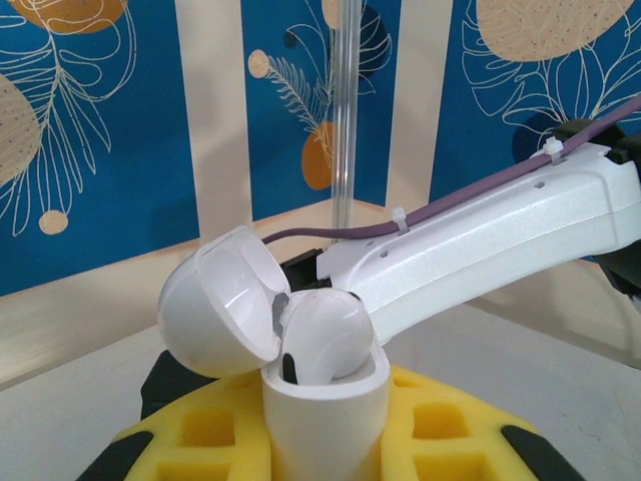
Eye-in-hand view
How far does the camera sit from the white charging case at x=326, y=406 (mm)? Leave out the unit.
55
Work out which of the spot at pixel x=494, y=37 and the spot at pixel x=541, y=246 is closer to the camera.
spot at pixel x=541, y=246
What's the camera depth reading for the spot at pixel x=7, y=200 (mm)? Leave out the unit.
513
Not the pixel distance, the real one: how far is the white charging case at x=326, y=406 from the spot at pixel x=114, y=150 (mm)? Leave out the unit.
643
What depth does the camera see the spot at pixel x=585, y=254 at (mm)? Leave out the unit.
218
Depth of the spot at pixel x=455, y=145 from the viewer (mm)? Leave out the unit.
787
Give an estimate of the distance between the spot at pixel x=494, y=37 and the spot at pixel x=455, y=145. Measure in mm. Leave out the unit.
199
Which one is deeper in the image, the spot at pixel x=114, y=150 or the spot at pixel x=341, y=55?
spot at pixel x=341, y=55
